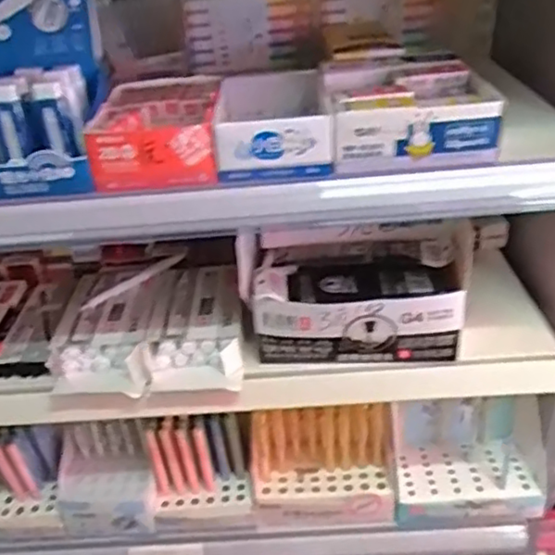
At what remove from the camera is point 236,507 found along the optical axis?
74.2 cm

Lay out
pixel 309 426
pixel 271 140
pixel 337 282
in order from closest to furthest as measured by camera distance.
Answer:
pixel 271 140 → pixel 337 282 → pixel 309 426

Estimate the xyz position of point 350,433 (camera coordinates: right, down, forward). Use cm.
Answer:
(8.5, 18.0, 73.7)

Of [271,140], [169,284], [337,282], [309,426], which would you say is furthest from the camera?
[309,426]

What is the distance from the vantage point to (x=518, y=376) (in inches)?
24.11

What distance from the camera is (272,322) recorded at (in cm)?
59.4

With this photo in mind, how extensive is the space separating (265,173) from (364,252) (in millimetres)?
158

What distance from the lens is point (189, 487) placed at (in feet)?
2.448

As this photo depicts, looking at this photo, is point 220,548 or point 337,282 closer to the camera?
point 337,282

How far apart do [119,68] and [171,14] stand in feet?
0.355

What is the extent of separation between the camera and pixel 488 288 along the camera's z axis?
69.1 centimetres

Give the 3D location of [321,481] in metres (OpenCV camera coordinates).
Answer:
(0.053, 0.242, 0.752)

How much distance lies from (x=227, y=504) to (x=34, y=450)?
0.236m

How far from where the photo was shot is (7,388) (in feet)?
2.078

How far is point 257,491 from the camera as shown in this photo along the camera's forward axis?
740 mm

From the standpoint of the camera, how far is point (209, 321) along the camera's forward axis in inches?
25.07

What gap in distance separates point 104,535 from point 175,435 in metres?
0.160

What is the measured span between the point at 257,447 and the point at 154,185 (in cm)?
36.5

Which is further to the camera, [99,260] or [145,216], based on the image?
[99,260]

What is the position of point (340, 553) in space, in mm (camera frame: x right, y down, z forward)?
(75, 330, 757)

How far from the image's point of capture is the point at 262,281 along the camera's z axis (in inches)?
23.94

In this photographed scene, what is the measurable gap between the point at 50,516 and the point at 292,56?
61.8 centimetres
